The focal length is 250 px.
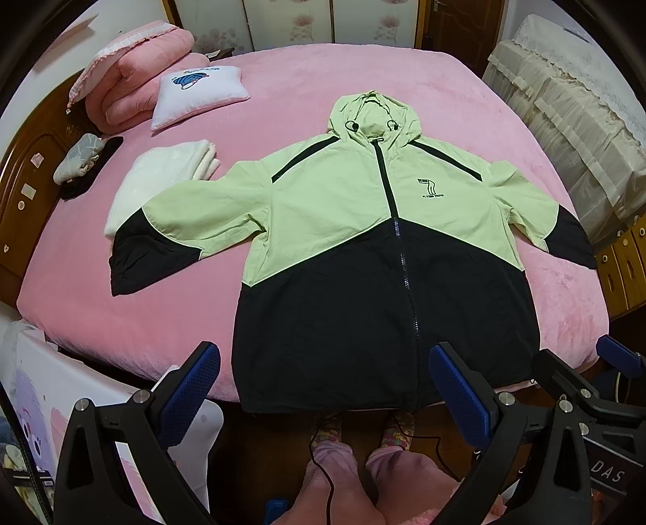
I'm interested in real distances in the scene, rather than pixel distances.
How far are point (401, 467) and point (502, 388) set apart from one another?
323 mm

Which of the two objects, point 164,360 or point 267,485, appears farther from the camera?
point 267,485

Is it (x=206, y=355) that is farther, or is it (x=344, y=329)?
(x=344, y=329)

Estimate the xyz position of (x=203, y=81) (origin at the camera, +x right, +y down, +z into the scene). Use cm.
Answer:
(-43.2, -70.9, 63.9)

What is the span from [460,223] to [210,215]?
0.472m

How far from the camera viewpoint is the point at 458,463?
0.636 m

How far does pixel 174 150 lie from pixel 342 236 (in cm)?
52.8

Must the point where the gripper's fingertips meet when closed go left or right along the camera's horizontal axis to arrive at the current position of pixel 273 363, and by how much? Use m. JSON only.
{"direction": "left", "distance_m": 0.069}

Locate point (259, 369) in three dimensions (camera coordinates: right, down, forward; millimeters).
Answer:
(-93, 143, 348)

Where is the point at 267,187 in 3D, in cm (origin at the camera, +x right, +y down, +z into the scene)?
(-10.3, -16.5, 45.5)

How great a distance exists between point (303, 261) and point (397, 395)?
0.846 feet

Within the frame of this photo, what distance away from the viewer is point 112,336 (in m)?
0.375

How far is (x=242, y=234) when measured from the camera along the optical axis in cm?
42.4

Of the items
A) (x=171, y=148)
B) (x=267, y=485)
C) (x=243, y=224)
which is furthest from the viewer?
(x=267, y=485)

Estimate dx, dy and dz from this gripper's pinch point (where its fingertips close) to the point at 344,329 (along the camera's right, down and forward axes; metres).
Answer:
(0.035, 0.048, 0.231)

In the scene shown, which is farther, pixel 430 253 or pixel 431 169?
pixel 431 169

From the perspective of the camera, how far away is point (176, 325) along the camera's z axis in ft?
1.233

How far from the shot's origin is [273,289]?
1.267ft

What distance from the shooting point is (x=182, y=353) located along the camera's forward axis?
0.357m

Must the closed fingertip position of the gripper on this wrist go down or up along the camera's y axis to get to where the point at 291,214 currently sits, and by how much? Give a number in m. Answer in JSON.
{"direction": "up", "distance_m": 0.139}

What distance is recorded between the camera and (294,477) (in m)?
0.689

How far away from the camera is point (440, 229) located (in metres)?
0.414

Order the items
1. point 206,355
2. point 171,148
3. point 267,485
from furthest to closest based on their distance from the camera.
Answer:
point 267,485, point 171,148, point 206,355

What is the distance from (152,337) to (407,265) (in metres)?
0.467

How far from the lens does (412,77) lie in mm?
725

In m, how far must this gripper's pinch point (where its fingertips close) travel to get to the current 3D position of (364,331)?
0.243

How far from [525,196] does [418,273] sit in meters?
0.374
